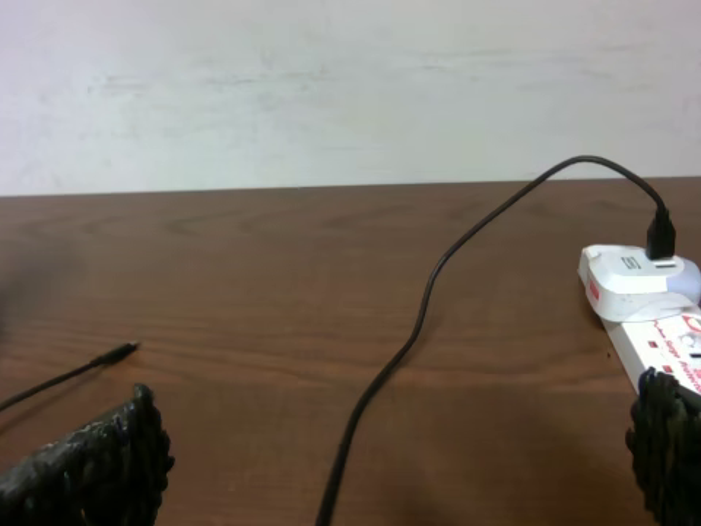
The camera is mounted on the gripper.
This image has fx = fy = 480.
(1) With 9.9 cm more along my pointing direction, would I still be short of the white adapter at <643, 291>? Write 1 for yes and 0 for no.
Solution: 1
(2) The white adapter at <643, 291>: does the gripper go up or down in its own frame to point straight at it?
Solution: down
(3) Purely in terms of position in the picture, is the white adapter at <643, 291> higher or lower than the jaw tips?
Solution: higher
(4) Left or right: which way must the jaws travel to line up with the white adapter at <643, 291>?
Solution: right
